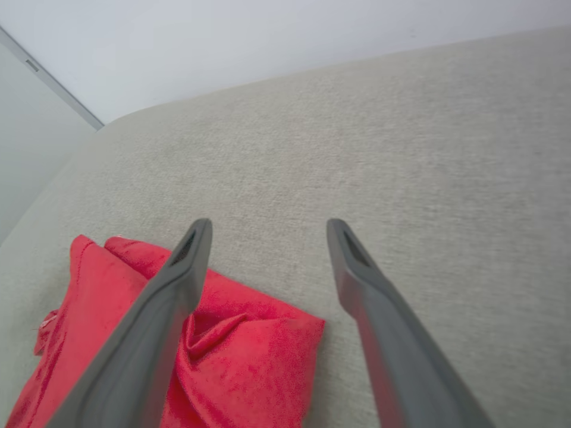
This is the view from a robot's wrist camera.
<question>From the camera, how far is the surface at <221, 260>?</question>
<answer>23 centimetres</answer>
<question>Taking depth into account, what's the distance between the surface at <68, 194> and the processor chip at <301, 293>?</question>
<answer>no processor chip in view</answer>
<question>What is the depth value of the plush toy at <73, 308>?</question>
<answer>not found</answer>
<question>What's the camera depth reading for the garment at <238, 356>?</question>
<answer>15 centimetres</answer>
